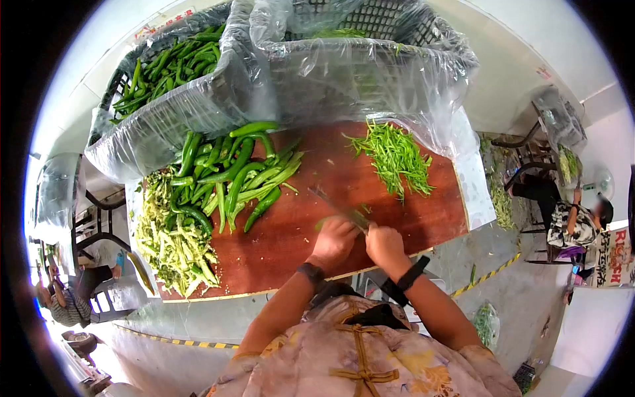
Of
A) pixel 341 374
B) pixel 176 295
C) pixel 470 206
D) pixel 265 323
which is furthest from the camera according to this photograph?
pixel 470 206

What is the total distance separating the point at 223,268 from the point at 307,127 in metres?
0.42

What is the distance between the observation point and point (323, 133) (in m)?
0.51

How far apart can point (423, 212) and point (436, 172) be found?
0.437ft

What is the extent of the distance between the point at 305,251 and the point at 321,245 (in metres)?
0.06

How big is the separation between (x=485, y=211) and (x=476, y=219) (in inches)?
2.46

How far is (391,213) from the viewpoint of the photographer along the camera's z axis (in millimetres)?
510

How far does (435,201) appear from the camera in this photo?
528 millimetres

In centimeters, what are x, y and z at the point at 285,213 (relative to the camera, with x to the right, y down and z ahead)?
(-12.1, 0.9, 47.9)

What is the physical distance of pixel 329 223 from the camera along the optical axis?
46.7cm

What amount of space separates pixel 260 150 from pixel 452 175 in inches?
22.12

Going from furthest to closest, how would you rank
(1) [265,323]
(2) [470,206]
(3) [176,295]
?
(2) [470,206], (3) [176,295], (1) [265,323]

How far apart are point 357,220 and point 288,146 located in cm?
25.5

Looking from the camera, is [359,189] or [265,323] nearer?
[265,323]

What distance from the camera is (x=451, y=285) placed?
1264 mm

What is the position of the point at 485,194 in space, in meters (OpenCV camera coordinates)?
(0.533, -0.056, 0.582)

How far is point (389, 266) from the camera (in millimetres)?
377

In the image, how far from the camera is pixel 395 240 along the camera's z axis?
390mm

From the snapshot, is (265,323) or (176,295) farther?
(176,295)

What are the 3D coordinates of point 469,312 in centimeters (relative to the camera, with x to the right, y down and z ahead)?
(113.2, 86.8, 128.5)

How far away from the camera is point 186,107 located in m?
0.27

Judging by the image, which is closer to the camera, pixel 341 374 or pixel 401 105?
pixel 341 374

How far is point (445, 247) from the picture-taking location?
1254 mm
